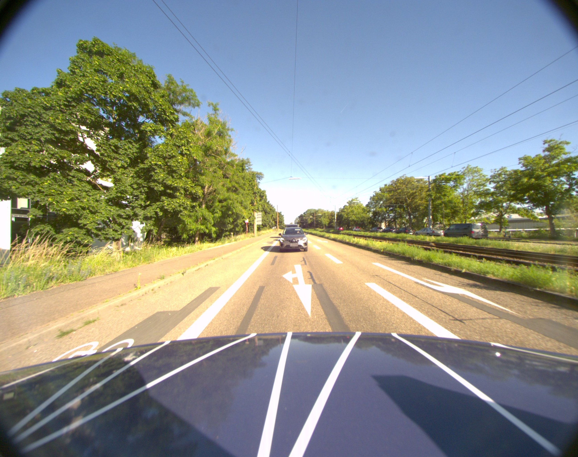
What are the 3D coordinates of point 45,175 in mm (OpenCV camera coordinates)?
(-13544, -3035, 11256)

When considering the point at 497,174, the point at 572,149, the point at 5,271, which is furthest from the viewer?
the point at 497,174

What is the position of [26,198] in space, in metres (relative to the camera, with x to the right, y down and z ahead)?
(-10.92, -1.35, 8.41)

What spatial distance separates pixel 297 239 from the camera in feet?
42.2

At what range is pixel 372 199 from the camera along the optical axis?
54.0m

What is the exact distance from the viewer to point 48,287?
5489 millimetres

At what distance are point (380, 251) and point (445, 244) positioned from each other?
9357 mm

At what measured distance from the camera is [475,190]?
1227 inches

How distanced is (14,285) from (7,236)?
1797 cm

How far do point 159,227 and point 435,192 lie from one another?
40.2 metres

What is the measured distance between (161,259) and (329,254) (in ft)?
29.5

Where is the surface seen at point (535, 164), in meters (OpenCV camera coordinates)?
(24.84, -6.70, 20.53)

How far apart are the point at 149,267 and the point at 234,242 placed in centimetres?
1389

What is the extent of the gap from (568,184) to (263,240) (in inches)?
1232

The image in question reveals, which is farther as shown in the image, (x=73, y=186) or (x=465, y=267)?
(x=73, y=186)

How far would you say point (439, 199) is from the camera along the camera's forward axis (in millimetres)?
41731

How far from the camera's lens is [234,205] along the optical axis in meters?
17.1

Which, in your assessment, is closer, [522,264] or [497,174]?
[522,264]

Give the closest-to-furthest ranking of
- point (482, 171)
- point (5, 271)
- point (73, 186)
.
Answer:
point (5, 271) → point (73, 186) → point (482, 171)

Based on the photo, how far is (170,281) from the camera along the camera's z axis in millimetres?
6330

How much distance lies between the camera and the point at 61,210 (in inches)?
337

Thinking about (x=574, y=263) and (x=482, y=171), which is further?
(x=482, y=171)

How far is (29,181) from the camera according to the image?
8.62 metres
